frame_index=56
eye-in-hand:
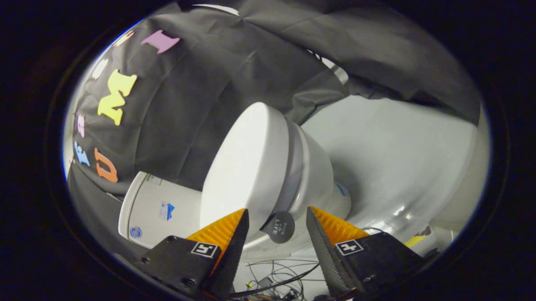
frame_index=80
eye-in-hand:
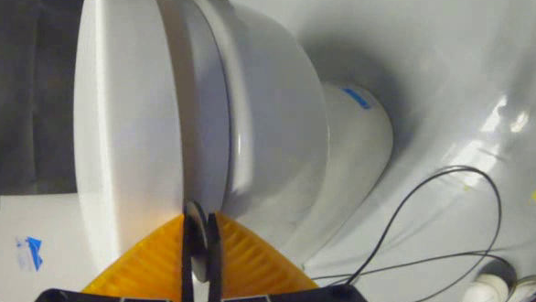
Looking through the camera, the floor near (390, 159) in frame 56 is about 38 cm away.
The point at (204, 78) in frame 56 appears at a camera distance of 76 cm.
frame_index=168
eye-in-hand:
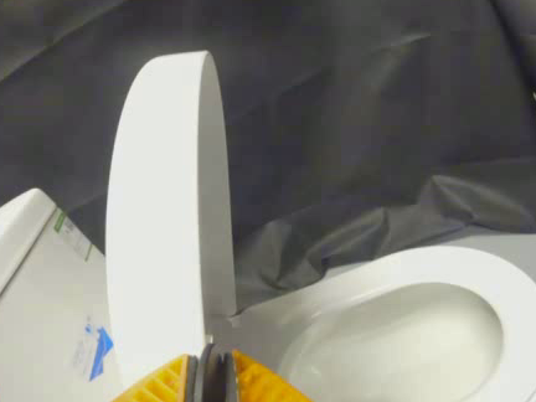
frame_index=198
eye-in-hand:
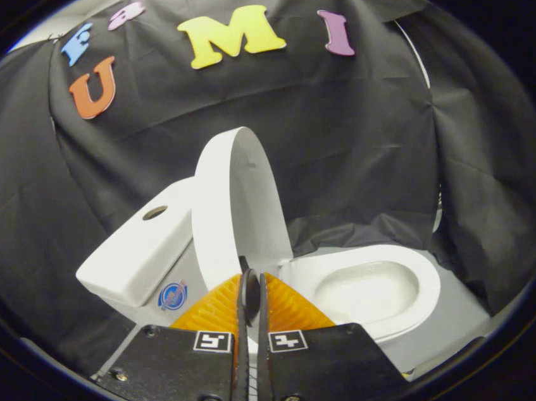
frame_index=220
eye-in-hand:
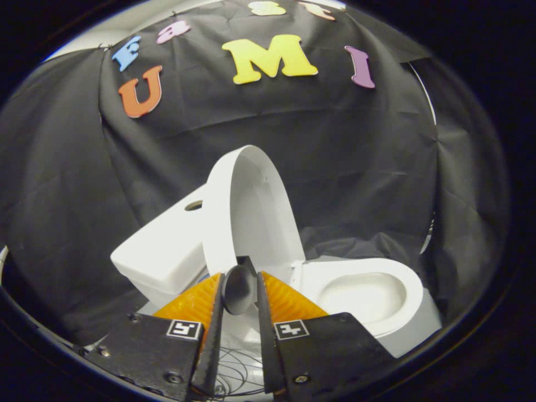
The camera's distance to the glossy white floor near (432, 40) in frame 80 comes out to 40 cm.
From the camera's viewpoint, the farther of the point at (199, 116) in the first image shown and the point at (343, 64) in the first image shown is the point at (199, 116) in the first image shown.
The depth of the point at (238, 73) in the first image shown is 83 cm.
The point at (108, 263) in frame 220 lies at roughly 78 cm from the camera.
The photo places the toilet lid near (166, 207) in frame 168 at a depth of 14 cm.
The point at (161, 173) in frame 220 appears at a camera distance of 90 cm.
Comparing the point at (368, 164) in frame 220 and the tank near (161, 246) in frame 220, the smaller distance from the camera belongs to the tank near (161, 246) in frame 220.
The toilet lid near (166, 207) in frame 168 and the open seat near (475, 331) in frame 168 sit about 46 cm from each other.
